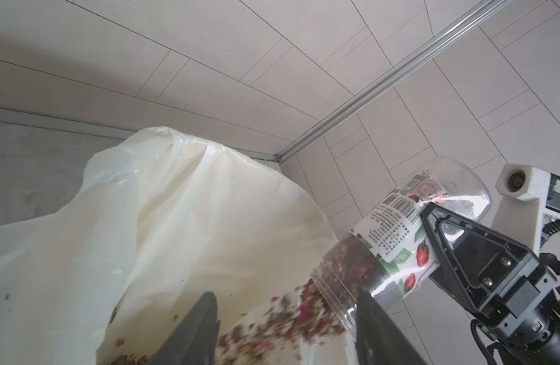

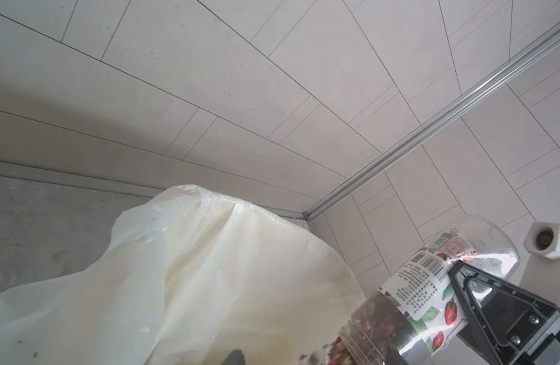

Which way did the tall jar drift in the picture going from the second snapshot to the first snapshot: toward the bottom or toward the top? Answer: toward the top
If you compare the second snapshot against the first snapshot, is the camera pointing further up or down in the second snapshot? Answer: up
